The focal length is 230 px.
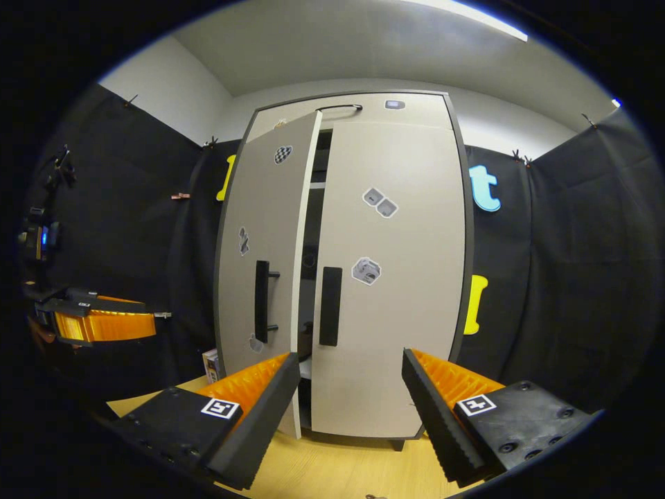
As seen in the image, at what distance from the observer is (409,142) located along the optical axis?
0.36 m

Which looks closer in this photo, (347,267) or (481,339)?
(347,267)

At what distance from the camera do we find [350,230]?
359 mm

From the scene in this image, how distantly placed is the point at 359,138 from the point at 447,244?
0.912 feet

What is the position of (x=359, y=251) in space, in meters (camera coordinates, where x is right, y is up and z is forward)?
(0.044, -0.004, 0.354)

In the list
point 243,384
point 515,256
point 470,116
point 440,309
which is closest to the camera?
point 243,384

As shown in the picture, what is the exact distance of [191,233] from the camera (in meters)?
0.97

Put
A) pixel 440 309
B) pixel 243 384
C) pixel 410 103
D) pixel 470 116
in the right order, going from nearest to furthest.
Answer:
pixel 243 384
pixel 440 309
pixel 410 103
pixel 470 116

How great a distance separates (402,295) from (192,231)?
106.9 cm

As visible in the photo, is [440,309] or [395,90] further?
[395,90]

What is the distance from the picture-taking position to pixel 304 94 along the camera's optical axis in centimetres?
120.0

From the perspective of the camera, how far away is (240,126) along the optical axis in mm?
1229

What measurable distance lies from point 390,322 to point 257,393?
0.950 feet

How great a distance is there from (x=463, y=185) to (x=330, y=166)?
9.78 inches

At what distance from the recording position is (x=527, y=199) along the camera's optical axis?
0.79 m

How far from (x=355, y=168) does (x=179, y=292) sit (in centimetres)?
100.6

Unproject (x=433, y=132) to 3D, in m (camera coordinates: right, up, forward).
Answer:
(0.202, 0.274, 0.357)

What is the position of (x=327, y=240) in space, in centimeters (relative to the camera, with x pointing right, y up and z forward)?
(-0.7, 1.6, 36.3)

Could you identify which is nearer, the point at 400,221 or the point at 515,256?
the point at 400,221

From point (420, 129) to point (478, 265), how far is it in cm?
78.7

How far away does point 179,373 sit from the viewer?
2.315ft

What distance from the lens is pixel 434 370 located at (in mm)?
101

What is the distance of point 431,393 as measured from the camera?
0.08 m
